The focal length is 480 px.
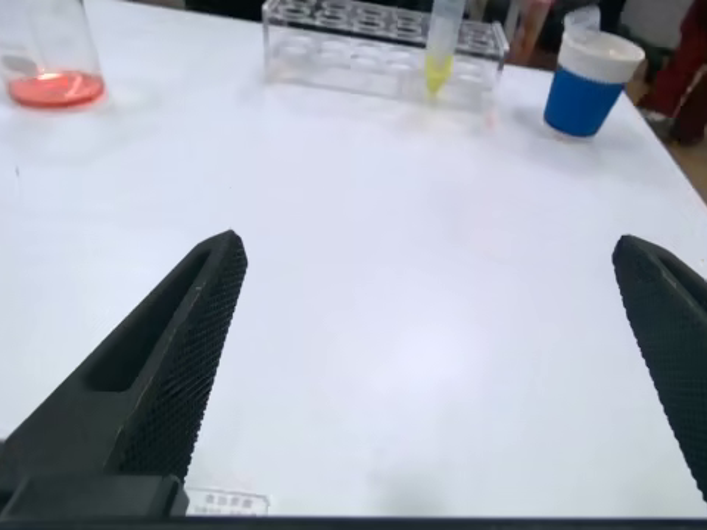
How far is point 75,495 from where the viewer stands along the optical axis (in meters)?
0.069

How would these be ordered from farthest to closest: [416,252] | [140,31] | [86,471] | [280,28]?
[140,31] → [280,28] → [416,252] → [86,471]

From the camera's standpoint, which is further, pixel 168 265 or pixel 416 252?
pixel 416 252

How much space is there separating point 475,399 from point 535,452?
1.58 inches

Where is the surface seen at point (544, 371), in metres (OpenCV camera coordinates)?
(0.112, 0.063, 0.272)

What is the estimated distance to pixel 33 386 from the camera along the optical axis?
243 millimetres

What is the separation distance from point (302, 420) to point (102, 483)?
17.7 cm

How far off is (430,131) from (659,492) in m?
0.352

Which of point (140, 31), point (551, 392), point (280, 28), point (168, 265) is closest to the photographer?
point (551, 392)

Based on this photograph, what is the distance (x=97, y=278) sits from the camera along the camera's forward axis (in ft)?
0.972

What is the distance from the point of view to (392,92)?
0.508m

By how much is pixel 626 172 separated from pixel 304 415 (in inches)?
15.53

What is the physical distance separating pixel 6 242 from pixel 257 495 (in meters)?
0.229

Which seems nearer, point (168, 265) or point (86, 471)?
point (86, 471)

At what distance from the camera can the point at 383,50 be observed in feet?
1.605

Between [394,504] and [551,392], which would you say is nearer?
[394,504]

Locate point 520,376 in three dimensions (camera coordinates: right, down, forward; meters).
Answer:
(0.097, 0.064, 0.269)

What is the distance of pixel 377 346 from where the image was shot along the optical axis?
0.277 m

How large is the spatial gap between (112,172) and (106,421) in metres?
0.341

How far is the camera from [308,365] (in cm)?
26.4

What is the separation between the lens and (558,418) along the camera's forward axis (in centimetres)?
25.0

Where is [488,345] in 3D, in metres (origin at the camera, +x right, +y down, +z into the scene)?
(0.082, 0.049, 0.284)

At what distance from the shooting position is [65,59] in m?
0.410
